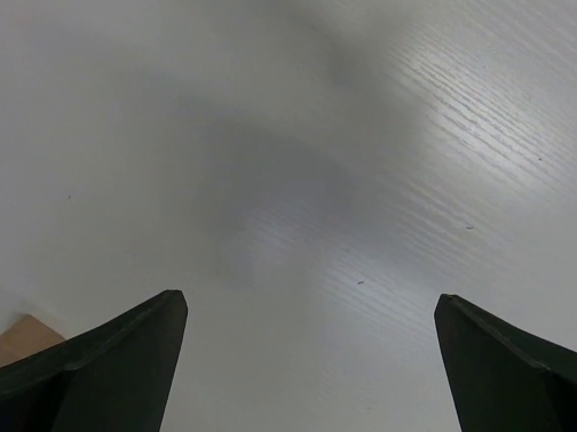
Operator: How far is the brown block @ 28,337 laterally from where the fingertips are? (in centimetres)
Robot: left by 17.9
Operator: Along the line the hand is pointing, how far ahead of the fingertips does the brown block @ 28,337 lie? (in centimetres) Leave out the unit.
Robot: 5.9
